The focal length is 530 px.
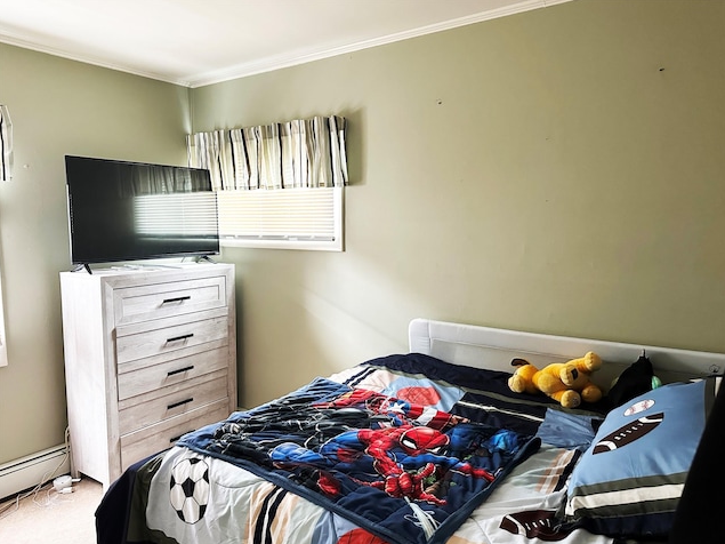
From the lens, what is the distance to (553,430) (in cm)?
201

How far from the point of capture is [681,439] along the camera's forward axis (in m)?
1.34

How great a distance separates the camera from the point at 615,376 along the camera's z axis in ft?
7.74

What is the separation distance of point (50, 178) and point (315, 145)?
1.54m

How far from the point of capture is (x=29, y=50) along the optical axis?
2.94 m

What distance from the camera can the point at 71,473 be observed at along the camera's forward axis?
3.15 metres

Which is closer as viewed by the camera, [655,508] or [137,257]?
[655,508]

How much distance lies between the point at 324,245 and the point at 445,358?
102 centimetres

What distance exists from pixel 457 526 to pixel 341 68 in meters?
2.58

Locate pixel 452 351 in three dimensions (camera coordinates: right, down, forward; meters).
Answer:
(0.48, 0.42, 2.81)

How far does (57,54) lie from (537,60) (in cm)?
266

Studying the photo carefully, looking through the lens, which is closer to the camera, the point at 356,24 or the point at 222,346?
the point at 356,24

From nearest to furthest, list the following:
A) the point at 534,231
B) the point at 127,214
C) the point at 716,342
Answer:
the point at 716,342, the point at 534,231, the point at 127,214

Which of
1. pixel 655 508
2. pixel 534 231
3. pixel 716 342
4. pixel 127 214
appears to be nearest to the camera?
pixel 655 508

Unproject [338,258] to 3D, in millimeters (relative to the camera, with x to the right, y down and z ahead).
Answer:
(-146, -80, 3233)

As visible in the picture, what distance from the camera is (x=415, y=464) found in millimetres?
1679

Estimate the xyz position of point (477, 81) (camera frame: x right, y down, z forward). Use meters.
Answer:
(0.58, -0.96, 2.68)

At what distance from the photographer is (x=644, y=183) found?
2278 mm

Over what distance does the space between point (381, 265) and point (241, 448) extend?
60.7 inches

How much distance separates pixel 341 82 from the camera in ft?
10.3

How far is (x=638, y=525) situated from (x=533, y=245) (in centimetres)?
152

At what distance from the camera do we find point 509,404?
7.46 feet

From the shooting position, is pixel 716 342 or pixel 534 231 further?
pixel 534 231
